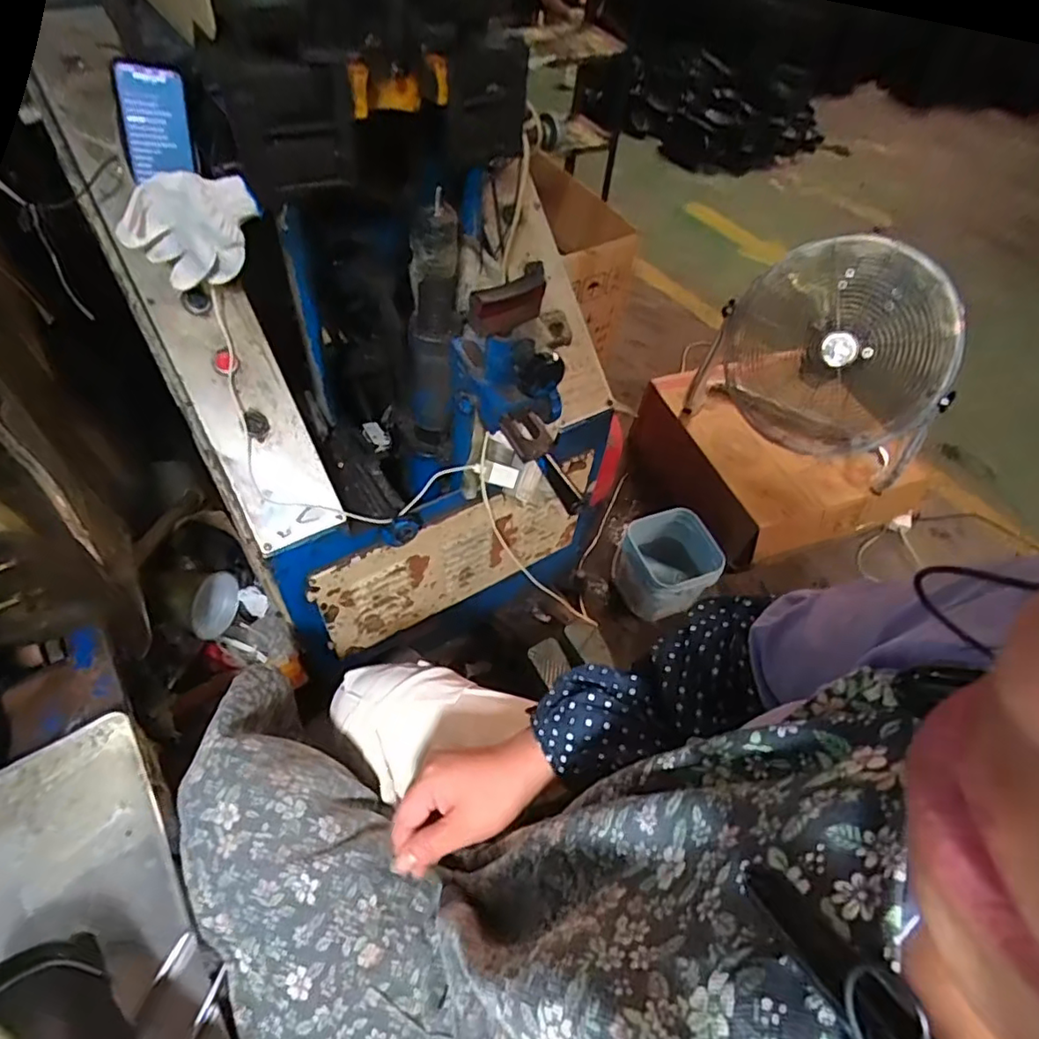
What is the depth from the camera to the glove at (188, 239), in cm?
66.8
